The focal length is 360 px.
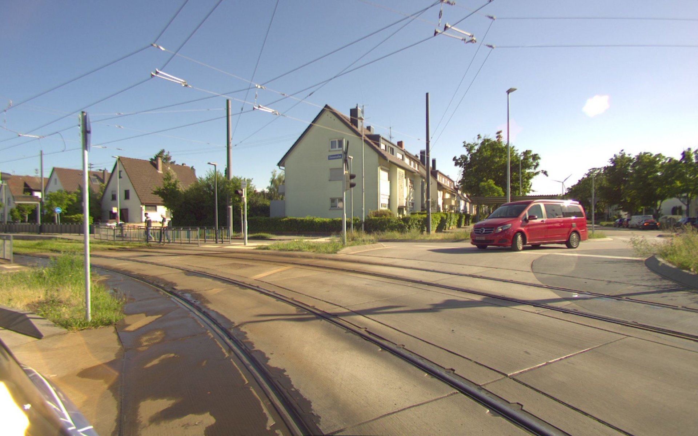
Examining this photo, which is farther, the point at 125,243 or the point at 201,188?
the point at 201,188

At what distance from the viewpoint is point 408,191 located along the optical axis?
4272 cm

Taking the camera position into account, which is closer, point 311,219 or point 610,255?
point 610,255

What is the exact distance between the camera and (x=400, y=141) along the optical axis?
51.3m

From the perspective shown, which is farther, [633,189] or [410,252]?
[633,189]

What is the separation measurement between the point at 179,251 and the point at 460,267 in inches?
507

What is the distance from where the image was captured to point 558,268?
8676 mm

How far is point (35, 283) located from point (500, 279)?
9656 millimetres

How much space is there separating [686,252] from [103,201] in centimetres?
6175

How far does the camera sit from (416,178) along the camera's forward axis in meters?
46.3

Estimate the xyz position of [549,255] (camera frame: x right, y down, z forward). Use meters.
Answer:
(6.16, 1.14, 10.82)

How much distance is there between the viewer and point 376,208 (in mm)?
32975

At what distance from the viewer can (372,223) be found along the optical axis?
1073 inches

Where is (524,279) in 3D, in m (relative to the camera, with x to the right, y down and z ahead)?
(3.91, 1.32, 7.85)

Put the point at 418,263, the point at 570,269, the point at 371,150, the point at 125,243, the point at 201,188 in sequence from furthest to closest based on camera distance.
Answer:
the point at 201,188 > the point at 371,150 > the point at 125,243 > the point at 418,263 > the point at 570,269

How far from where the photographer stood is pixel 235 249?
17245mm

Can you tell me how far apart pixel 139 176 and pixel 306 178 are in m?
29.3

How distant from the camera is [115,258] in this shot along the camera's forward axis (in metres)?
14.0

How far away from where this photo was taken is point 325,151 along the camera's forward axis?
35104mm

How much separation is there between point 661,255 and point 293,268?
9324mm

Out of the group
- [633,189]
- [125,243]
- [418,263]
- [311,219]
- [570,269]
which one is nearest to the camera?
[570,269]

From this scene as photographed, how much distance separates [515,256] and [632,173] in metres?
62.8

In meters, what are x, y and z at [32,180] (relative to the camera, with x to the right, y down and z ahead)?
(-61.39, -7.02, 71.52)
